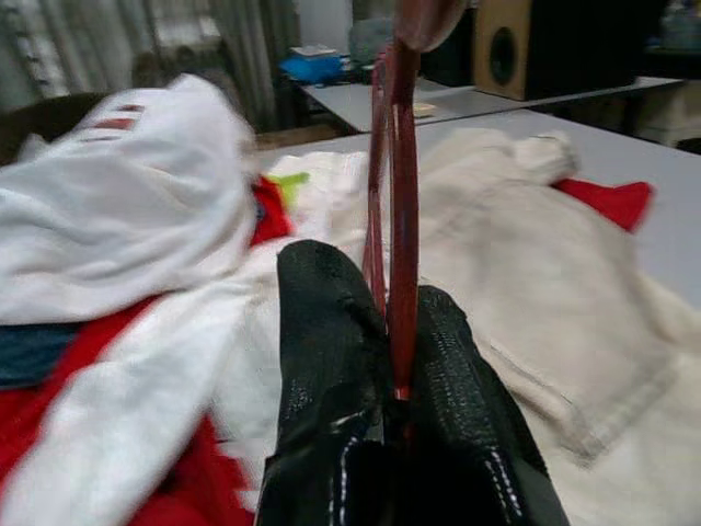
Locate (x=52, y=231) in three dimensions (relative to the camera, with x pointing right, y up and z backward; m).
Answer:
(-0.166, 0.016, -0.250)

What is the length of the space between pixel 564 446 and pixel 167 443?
15.4cm

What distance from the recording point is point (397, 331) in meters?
0.070

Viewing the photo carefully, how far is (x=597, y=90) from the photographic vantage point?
874 mm

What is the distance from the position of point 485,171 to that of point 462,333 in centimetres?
25.7

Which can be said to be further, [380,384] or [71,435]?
[71,435]

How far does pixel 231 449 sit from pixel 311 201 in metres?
0.280

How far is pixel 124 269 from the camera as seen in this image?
0.258 metres

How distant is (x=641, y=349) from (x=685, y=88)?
3.188 ft

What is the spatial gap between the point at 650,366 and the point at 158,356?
0.218 m

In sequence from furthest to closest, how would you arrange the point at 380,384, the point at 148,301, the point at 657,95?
the point at 657,95
the point at 148,301
the point at 380,384

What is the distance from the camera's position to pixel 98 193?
26.2 cm

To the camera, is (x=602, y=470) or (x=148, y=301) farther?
(x=148, y=301)

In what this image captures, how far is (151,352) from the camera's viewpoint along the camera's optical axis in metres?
0.211

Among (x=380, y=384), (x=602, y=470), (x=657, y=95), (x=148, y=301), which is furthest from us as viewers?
(x=657, y=95)

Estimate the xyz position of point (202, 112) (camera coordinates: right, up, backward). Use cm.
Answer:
(-10.9, 11.0, -33.3)

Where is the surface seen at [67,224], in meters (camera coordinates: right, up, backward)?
(-0.158, 0.021, -0.252)

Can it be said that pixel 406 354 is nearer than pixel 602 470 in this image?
Yes

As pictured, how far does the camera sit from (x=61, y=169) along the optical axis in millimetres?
256

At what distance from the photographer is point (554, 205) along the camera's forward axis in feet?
0.859

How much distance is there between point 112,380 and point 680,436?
240 millimetres

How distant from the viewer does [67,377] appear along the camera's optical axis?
0.226 m

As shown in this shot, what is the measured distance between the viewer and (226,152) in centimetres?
32.4
